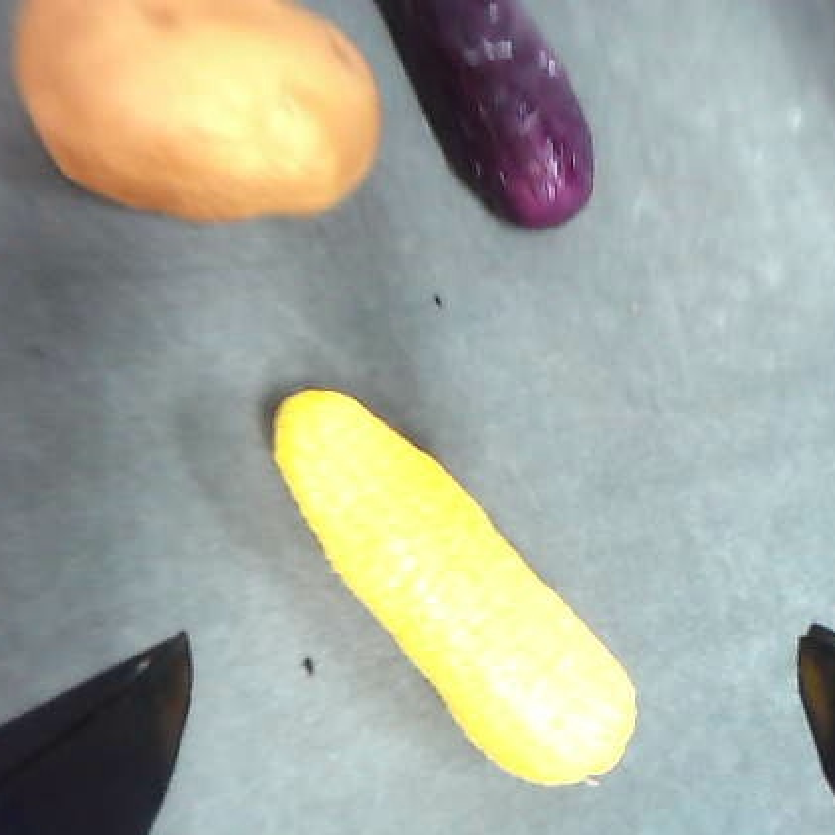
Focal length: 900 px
If the items were numbered upward starting from the bottom of the picture, which of the yellow vegetable at (534, 689) or the potato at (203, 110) gets the larger number? -> the potato
To crop this photo so the dark purple vegetable at (486, 74) is cut out but the potato stays in, which side should be trimmed: left or right? -> right
If arms enter from the left and right edges of the photo and the nearer arm always does the grasp, should the left arm take the potato? -> yes
